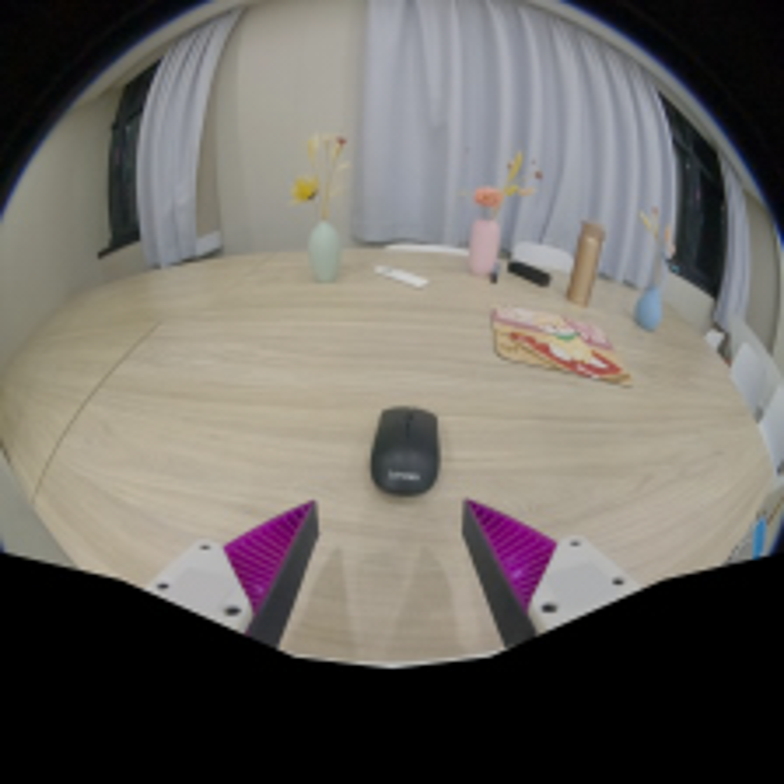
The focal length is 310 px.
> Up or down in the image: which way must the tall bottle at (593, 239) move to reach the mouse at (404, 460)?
down
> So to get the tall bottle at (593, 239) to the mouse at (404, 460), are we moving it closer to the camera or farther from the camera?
closer
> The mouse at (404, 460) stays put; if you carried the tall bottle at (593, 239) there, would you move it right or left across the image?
left
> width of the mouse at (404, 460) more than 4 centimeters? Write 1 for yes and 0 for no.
1
